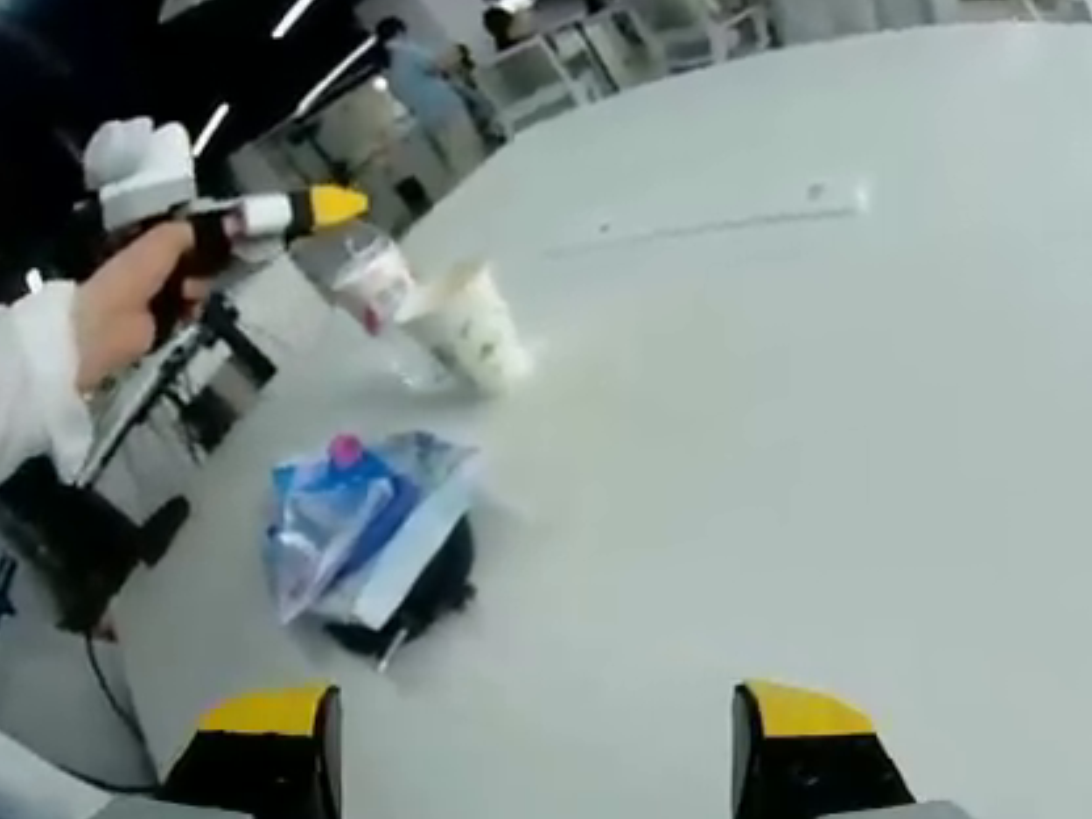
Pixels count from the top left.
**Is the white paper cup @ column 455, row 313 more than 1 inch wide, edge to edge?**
Yep.

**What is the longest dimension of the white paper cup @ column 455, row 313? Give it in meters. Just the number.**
0.091

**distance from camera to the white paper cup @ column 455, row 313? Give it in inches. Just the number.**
13.4

